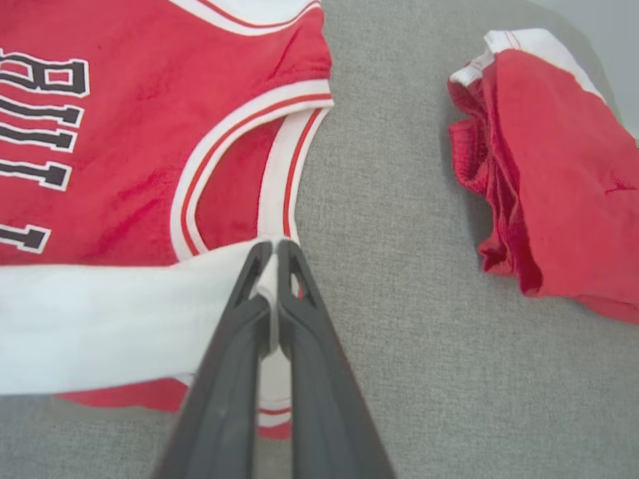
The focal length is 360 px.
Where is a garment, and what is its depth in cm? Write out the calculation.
Pixel: (546, 153)
Endpoints: (508, 31), (596, 311)
Apparent size = sqrt((596 - 508)^2 + (311 - 31)^2) = 294 px
Physical size: about 17.6 cm
Depth = focal length * physical size / apparent size = 360 * 17.6 / 294 = 21.6 cm
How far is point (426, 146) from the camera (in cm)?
24.6
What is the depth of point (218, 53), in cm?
22.8
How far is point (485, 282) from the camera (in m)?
0.222
